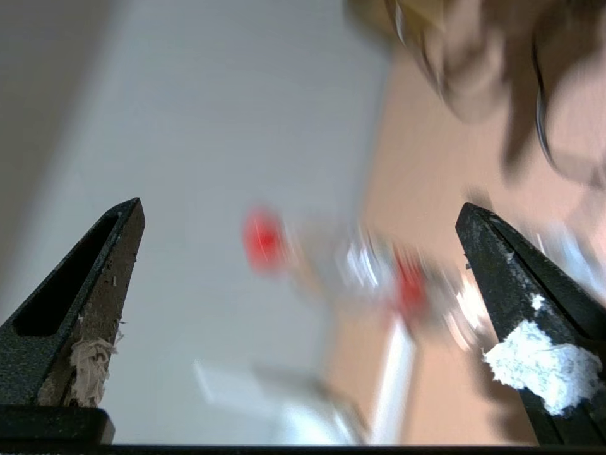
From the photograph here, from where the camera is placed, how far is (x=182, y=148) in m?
0.465

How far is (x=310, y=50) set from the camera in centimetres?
57.3

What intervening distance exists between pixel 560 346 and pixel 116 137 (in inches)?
17.48

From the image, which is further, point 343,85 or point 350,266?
point 343,85

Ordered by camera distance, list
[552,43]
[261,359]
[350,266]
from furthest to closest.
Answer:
[261,359] > [552,43] > [350,266]

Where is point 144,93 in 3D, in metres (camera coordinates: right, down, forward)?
(-0.180, -0.152, 0.445)

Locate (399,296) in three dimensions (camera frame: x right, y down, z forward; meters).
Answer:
(0.081, 0.059, 0.355)

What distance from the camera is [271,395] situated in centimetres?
45.7

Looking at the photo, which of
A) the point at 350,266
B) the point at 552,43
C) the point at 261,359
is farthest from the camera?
the point at 261,359

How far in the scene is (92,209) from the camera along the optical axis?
16.07 inches

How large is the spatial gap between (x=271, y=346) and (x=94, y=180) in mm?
286

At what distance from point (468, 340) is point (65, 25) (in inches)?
20.00

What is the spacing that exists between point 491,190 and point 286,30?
340 mm

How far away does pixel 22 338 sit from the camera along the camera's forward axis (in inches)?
2.63

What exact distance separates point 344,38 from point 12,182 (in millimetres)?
478

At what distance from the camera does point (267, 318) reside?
0.509m

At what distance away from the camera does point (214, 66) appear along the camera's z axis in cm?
49.3

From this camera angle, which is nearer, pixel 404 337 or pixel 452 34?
pixel 404 337

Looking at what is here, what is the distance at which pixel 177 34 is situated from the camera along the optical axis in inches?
18.56

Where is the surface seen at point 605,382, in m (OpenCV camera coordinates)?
(0.049, 0.025, 0.071)

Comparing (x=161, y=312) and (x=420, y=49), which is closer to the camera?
(x=161, y=312)

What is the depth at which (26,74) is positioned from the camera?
383 millimetres

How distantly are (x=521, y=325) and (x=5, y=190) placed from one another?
1.437 ft
